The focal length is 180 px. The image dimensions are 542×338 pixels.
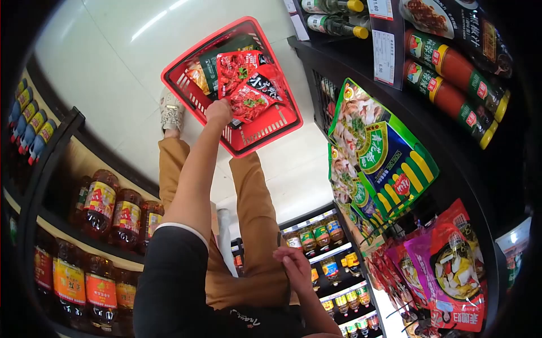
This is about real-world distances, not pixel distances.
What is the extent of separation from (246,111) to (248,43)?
0.25m

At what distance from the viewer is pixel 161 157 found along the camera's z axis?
0.55 metres

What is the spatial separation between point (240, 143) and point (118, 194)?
653 millimetres

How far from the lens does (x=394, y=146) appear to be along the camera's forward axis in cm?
23.7

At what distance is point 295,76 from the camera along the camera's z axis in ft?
2.26

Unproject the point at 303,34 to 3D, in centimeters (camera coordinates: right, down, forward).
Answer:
(10.3, -42.8, 41.7)

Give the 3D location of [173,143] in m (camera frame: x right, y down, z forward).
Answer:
(-0.348, -0.098, 0.555)

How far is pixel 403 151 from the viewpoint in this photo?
0.731 ft

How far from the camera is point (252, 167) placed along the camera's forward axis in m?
0.75

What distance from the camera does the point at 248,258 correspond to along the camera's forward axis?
550 millimetres

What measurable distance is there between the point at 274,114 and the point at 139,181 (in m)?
0.76

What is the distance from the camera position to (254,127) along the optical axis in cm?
66.6

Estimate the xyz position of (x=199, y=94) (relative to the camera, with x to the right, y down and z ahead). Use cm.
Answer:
(-22.8, -24.6, 48.9)

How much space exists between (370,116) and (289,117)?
0.39 meters

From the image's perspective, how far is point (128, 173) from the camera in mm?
662

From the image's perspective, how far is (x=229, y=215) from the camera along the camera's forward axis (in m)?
1.28

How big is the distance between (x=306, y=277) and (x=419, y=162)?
0.34m
